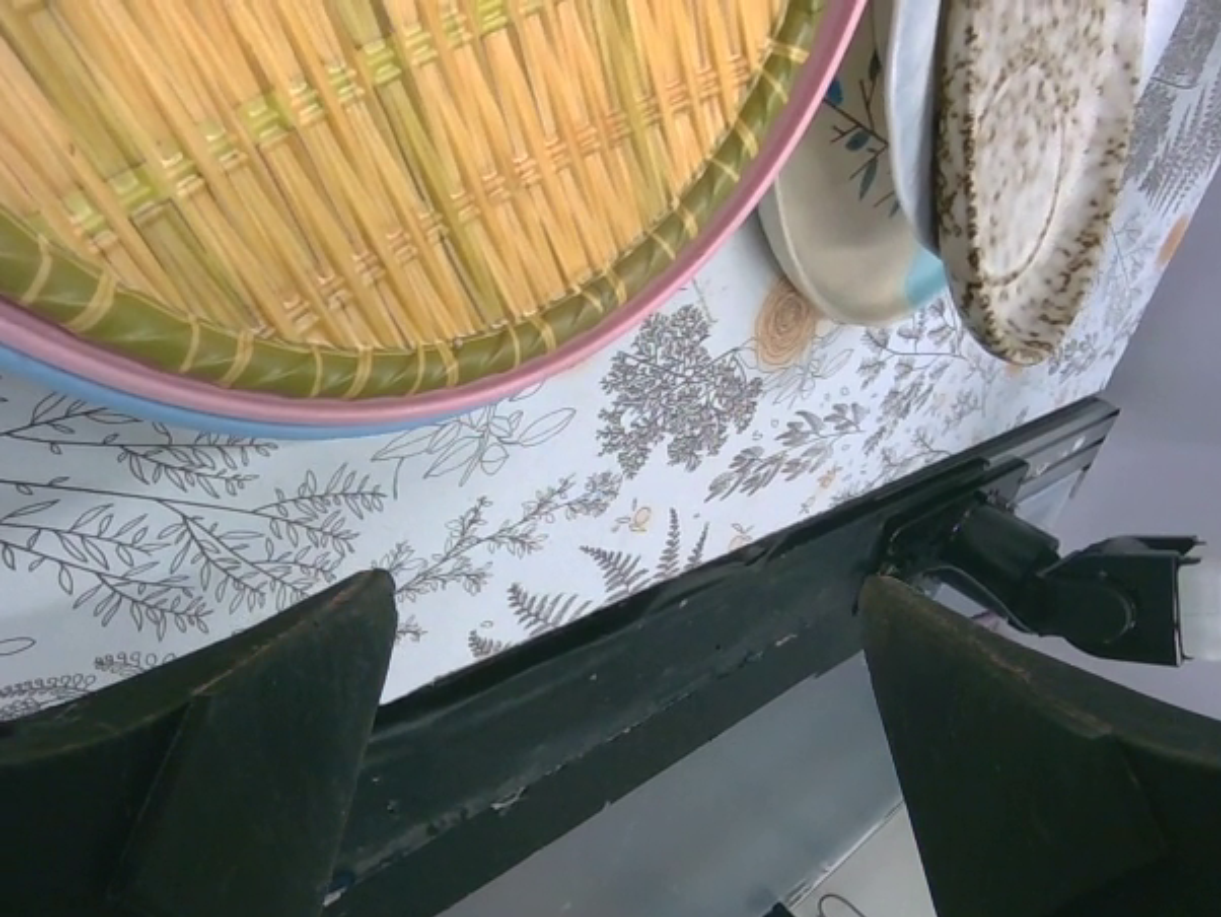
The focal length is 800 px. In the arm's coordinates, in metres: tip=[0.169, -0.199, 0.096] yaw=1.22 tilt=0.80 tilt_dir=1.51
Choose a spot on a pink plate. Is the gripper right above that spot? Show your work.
Pink plate: at (420, 410)
Where the gripper would land: (397, 419)
Offset right in the image ≈ -0.009 m, after correcting for the viewing angle (in raw pixels, the point is right of the landing spot)
Offset up in the image ≈ 0.022 m
Image right, in the arm's axes = (cos(yaw), sin(yaw)) = (cos(1.22), sin(1.22)) = (0.344, 0.939)
Image up, in the arm's axes = (-sin(yaw), cos(yaw)) = (-0.939, 0.344)
Move = offset right × image right + offset up × image up = -0.009 × (0.344, 0.939) + 0.022 × (-0.939, 0.344) = (-0.024, -0.001) m
Goal = tip + move = (0.169, -0.199) + (-0.024, -0.001) = (0.145, -0.200) m
Distance to move = √((-0.024)² + (-0.001)²) = 0.024 m
Lined up (within 0.02 m)? 0.024 ≥ 0.02, so no
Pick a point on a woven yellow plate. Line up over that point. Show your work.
Woven yellow plate: at (291, 197)
Where the gripper would land: (397, 419)
Offset right in the image ≈ -0.021 m
Offset up in the image ≈ 0.065 m
Image right, in the arm's axes = (cos(yaw), sin(yaw)) = (cos(1.22), sin(1.22)) = (0.344, 0.939)
Image up, in the arm's axes = (-sin(yaw), cos(yaw)) = (-0.939, 0.344)
Move = offset right × image right + offset up × image up = -0.021 × (0.344, 0.939) + 0.065 × (-0.939, 0.344) = (-0.068, 0.003) m
Goal = tip + move = (0.169, -0.199) + (-0.068, 0.003) = (0.101, -0.196) m
Distance to move = √((-0.068)² + 0.003²) = 0.068 m
Lined up before the move (within 0.02 m)? 0.068 ≥ 0.02, so no
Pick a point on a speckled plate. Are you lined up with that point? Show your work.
Speckled plate: at (1039, 86)
Where the gripper would land: (397, 419)
Offset right in the image ≈ 0.202 m
Offset up in the image ≈ 0.055 m
Image right, in the arm's axes = (cos(yaw), sin(yaw)) = (cos(1.22), sin(1.22)) = (0.344, 0.939)
Image up, in the arm's axes = (-sin(yaw), cos(yaw)) = (-0.939, 0.344)
Move = offset right × image right + offset up × image up = 0.202 × (0.344, 0.939) + 0.055 × (-0.939, 0.344) = (0.018, 0.209) m
Goal = tip + move = (0.169, -0.199) + (0.018, 0.209) = (0.187, 0.010) m
Distance to move = √(0.018² + 0.209²) = 0.210 m
Lined up (within 0.02 m)? 0.210 ≥ 0.02, so no
